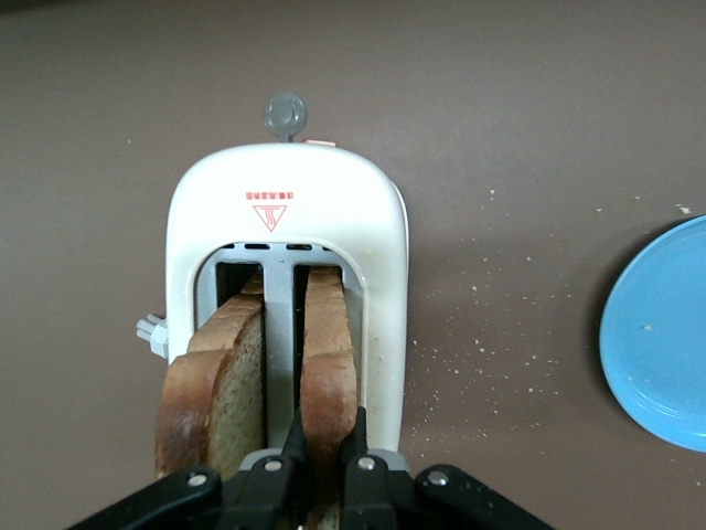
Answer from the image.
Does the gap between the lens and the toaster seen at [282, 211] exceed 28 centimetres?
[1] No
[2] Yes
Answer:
[1]
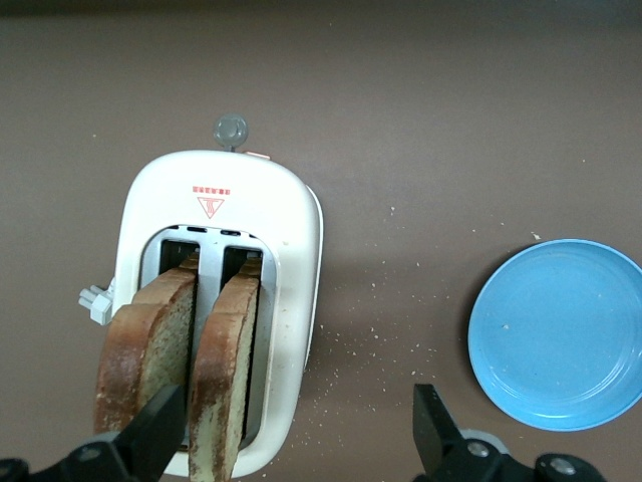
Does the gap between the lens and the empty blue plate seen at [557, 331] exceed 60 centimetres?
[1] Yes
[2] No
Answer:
[2]
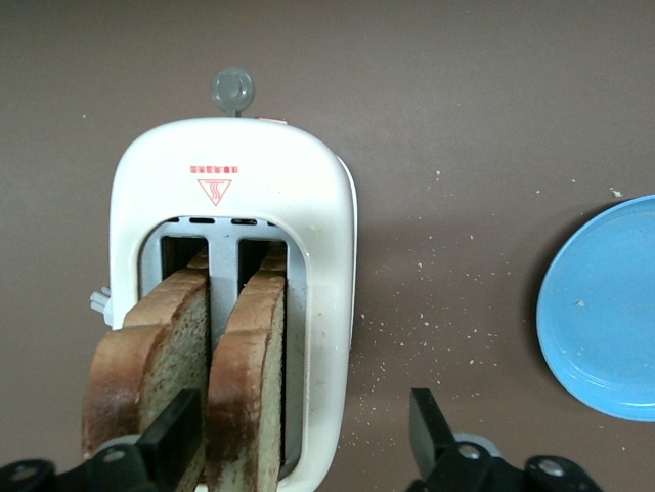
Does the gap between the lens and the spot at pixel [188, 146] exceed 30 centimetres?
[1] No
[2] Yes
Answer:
[1]
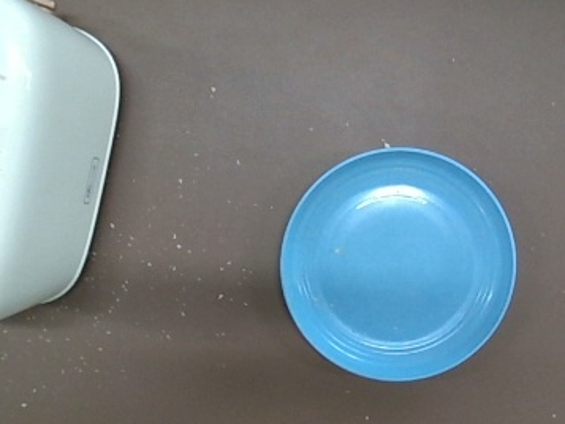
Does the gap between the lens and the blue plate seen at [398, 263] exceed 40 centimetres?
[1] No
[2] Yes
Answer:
[2]
